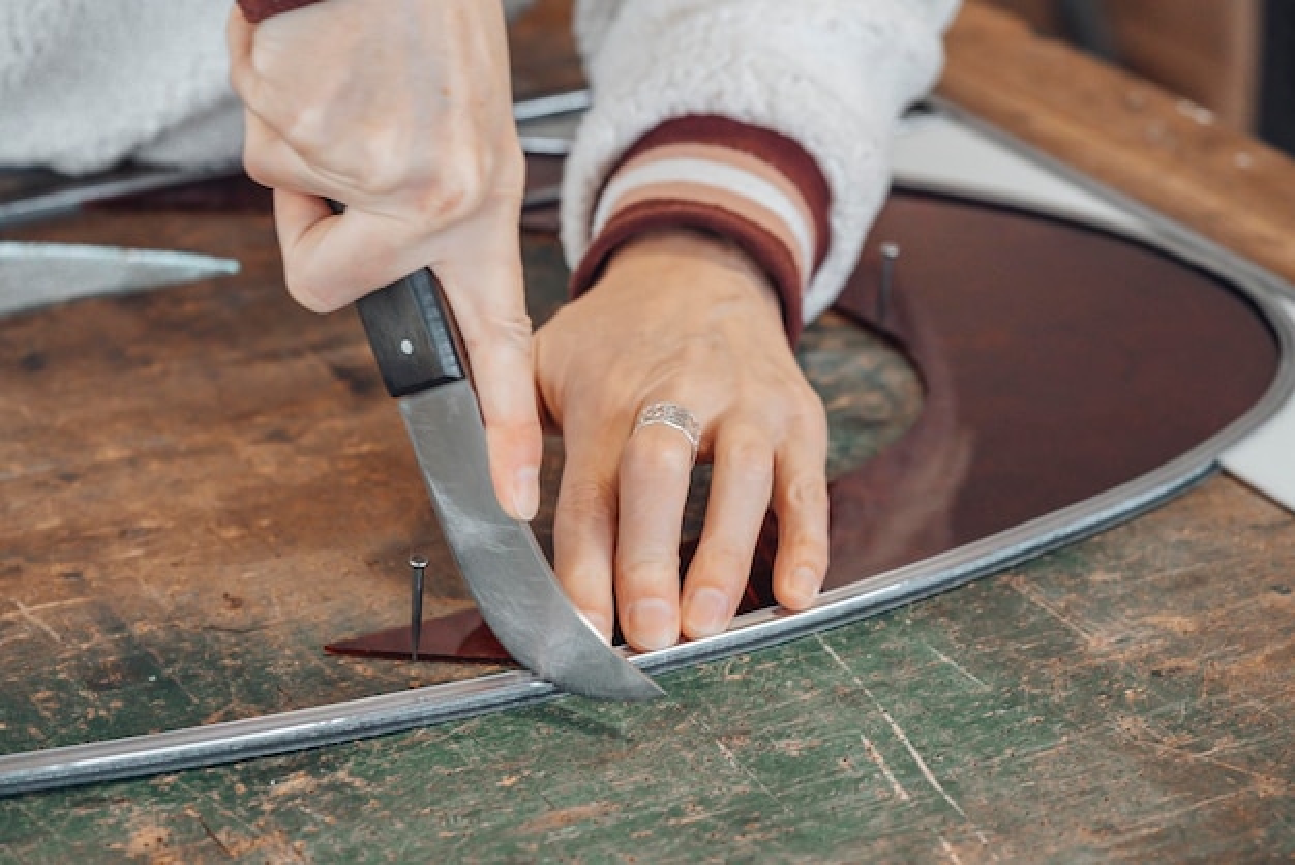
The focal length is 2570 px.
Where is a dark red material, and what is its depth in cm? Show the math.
Pixel: (1027, 379)
Endpoints: (406, 646), (1219, 280)
Apparent span = sqrt((1219 - 406)^2 + (646 - 280)^2) = 892 px
True span: about 33.6 cm
Distance = focal length * true span / apparent span = 2570 * 33.6 / 892 = 96.8 cm
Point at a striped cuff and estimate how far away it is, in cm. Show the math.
Pixel: (718, 201)
Endpoints: (605, 185), (826, 216)
Apparent span = sqrt((826 - 605)^2 + (216 - 185)^2) = 223 px
True span: about 8.5 cm
Distance = focal length * true span / apparent span = 2570 * 8.5 / 223 = 98.0 cm
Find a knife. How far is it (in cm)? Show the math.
Pixel: (474, 503)
Endpoints: (334, 205), (582, 694)
Apparent span = sqrt((582 - 334)^2 + (694 - 205)^2) = 548 px
True span: about 16.7 cm
Distance = focal length * true span / apparent span = 2570 * 16.7 / 548 = 78.3 cm
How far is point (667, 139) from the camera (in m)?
1.00
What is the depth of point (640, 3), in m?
1.06
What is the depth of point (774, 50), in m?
1.00
